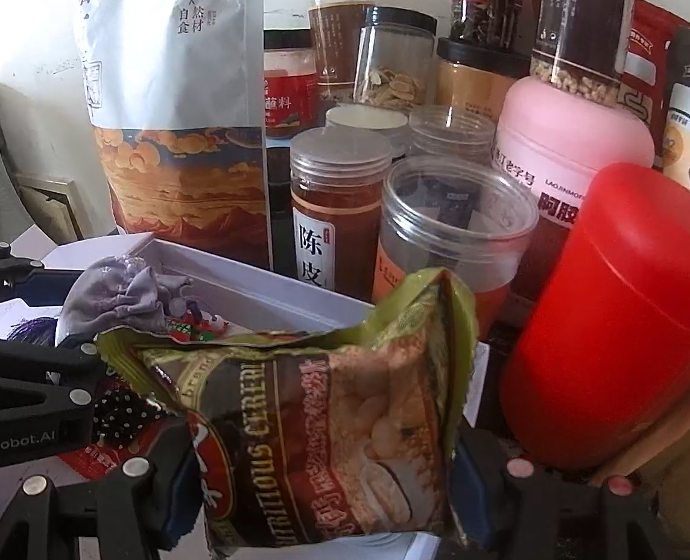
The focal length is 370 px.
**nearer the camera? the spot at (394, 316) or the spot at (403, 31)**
spot at (394, 316)

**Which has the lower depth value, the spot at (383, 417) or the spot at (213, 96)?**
spot at (383, 417)

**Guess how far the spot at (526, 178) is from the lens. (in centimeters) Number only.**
18.9

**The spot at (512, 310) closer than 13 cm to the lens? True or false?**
False

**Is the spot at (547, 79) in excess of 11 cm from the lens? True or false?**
True

